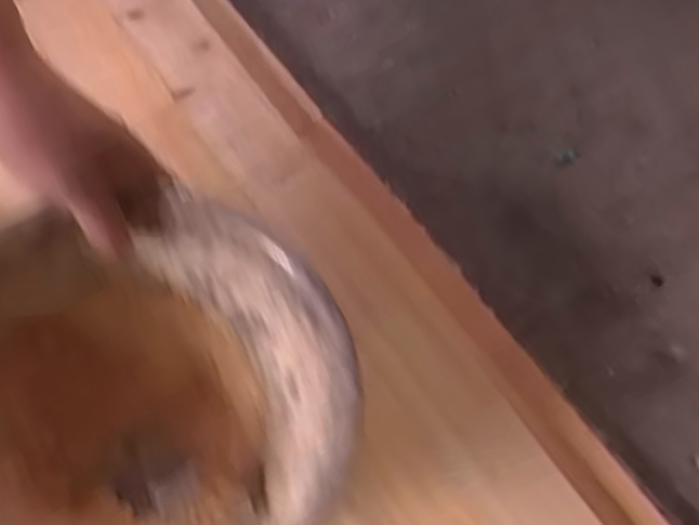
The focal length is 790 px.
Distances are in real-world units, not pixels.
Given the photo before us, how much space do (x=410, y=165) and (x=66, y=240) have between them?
28.8 centimetres

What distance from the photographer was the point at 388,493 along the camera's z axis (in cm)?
50.6

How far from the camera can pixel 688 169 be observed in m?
0.664

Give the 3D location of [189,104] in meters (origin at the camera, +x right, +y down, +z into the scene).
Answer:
(-0.122, -0.120, 0.584)

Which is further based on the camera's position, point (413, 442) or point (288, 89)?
point (288, 89)

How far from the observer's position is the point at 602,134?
0.671 metres

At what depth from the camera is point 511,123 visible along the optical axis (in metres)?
0.668

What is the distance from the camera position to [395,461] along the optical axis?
515 millimetres

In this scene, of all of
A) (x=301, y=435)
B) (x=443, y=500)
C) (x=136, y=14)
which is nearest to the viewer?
(x=301, y=435)

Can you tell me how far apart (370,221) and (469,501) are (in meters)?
0.202

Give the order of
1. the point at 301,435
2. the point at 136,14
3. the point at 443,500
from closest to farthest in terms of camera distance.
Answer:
the point at 301,435, the point at 443,500, the point at 136,14

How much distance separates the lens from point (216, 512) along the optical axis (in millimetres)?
461

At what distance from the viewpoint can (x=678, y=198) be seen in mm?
654

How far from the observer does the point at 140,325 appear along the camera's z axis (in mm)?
498

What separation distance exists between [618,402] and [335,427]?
10.34 inches

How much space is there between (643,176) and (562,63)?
12.2 cm

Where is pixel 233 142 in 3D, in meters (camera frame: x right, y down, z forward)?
(-0.088, -0.090, 0.579)

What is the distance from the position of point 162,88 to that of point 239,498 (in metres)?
0.306

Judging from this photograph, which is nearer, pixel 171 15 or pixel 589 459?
pixel 589 459

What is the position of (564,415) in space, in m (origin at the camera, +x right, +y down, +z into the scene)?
(0.140, 0.101, 0.556)

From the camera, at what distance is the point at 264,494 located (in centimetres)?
46.8

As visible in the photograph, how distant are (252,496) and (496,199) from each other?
297 mm

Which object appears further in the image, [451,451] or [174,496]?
[451,451]
